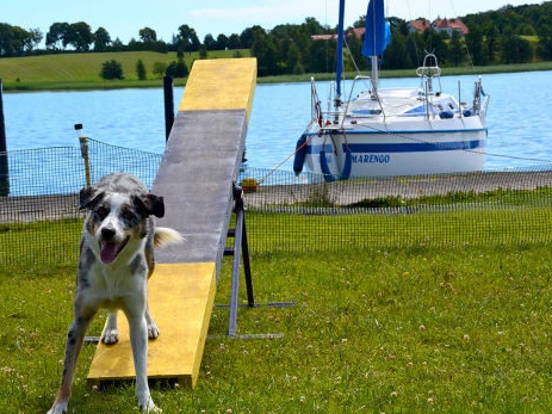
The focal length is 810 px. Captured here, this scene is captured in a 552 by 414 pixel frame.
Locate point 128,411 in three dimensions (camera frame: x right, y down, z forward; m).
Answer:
(-1.20, 1.66, 6.54)

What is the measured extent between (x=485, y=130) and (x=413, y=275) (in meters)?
20.8

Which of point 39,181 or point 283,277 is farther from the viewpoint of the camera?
point 39,181

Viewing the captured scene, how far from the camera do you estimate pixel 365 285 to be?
10927 mm

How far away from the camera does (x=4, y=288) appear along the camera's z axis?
38.6 feet

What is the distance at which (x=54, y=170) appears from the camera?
105 ft

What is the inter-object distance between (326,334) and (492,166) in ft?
99.7

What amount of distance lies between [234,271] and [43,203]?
12.6m

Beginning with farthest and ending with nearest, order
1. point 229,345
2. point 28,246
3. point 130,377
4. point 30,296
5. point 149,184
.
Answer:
1. point 149,184
2. point 28,246
3. point 30,296
4. point 229,345
5. point 130,377

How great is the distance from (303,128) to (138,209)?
183ft

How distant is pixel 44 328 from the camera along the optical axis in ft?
31.2

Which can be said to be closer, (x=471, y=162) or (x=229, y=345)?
(x=229, y=345)

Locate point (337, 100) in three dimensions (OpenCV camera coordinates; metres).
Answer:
(2.38, -4.07, 30.98)

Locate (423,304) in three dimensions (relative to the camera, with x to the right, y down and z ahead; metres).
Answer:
(1.81, 1.19, 9.84)

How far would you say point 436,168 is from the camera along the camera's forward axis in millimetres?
28984

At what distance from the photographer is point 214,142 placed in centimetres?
1026

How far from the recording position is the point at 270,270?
40.2 ft

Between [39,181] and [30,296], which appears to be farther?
[39,181]

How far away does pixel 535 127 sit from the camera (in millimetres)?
57757

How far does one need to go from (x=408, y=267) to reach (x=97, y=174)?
18.4m

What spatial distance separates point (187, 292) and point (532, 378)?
134 inches

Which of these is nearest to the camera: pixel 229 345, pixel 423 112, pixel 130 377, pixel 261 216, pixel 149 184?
pixel 130 377

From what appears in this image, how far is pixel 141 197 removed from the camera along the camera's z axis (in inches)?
242
